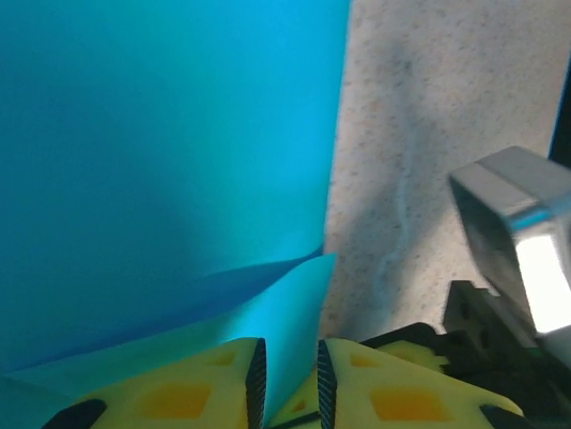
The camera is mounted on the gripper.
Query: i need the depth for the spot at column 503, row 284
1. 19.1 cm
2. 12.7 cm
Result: 2
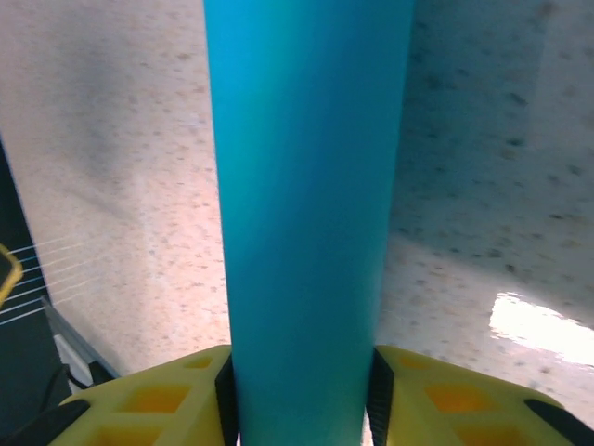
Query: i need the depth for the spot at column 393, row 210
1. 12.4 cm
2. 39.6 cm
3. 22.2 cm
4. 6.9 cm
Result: 1
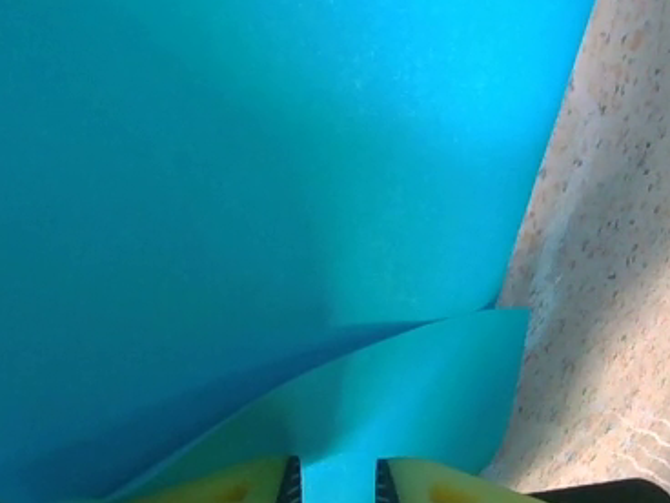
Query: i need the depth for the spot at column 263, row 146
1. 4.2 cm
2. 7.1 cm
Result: 2
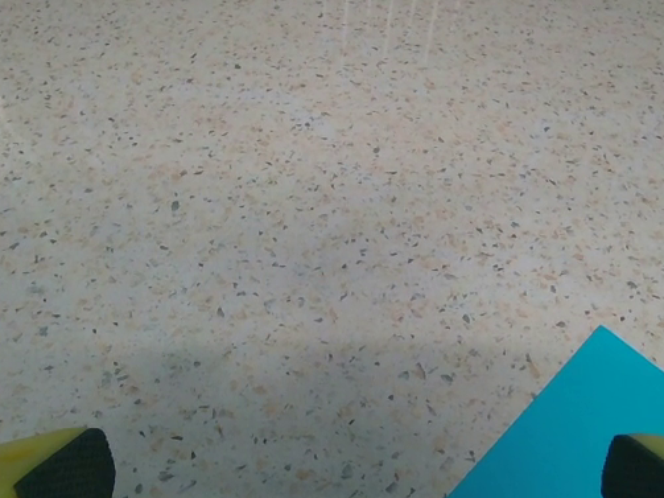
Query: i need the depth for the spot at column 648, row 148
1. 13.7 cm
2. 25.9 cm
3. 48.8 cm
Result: 2
